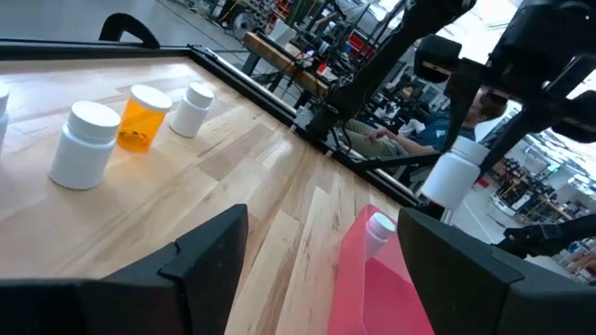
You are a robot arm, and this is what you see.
If the white cap near (150, 97) and the smooth white bottle near (450, 181) were both pushed leftward across the camera's view, which of the white cap near (150, 97) or the smooth white bottle near (450, 181) would be in the lead?
Answer: the white cap
If a laser pointer held at the smooth white bottle near (450, 181) put its dot on the white cap near (150, 97), in which direction across the image was it shining, right or left?
Answer: left
